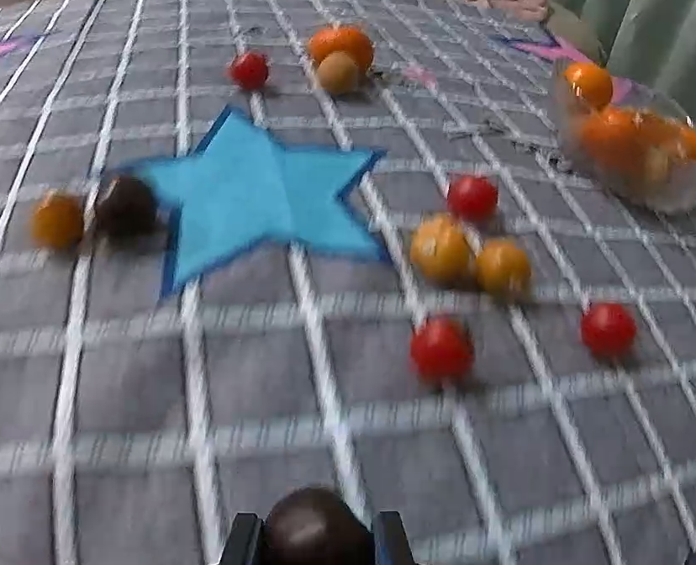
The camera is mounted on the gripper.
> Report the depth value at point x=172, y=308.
Along the camera's viewing axis, point x=172, y=308 is 16.4 centimetres out.
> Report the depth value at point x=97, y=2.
Along the camera's viewing axis, point x=97, y=2 is 39.9 centimetres out.
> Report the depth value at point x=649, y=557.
Along the camera's viewing axis, point x=649, y=557 is 13.0 centimetres out.
